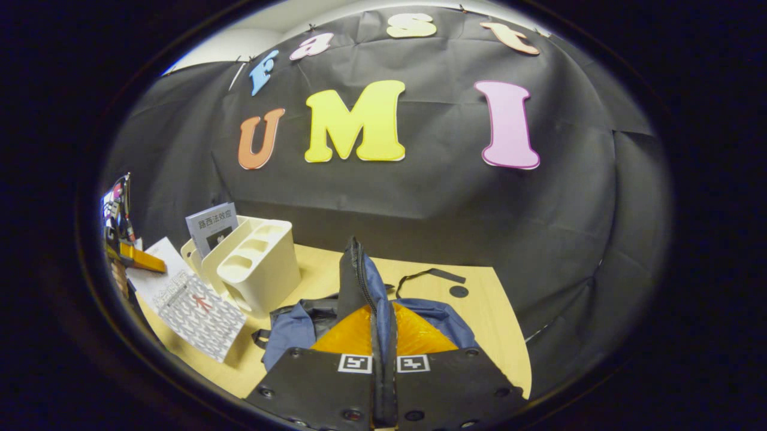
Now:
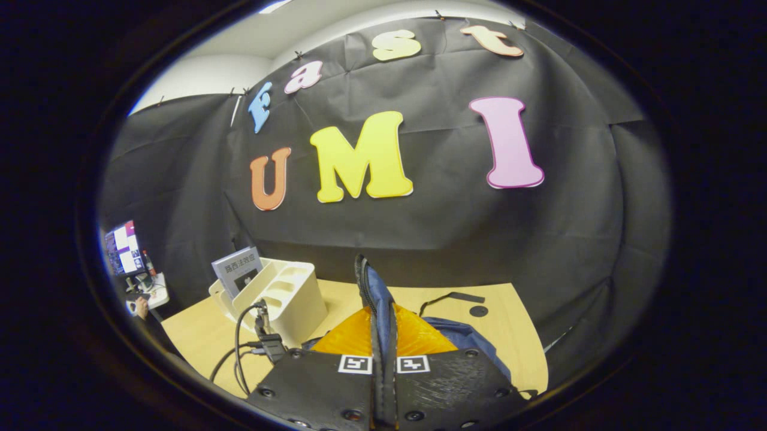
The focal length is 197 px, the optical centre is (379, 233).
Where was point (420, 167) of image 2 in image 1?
[415, 135]
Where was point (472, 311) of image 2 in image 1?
[452, 291]
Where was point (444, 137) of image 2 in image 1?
[443, 111]
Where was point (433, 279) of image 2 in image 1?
[414, 251]
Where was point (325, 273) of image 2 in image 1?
[304, 239]
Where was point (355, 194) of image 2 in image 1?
[343, 155]
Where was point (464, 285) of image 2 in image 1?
[446, 263]
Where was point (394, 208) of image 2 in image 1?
[383, 172]
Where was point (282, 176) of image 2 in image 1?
[271, 136]
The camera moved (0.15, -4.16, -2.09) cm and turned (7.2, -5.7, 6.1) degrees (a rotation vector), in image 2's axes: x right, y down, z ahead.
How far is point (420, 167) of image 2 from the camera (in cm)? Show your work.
In image 1: (415, 135)
Lens distortion: too large to triangulate
Depth ≈ 50.1 cm
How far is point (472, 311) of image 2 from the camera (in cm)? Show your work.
In image 1: (452, 291)
Lens distortion: too large to triangulate
Depth ≈ 46.5 cm
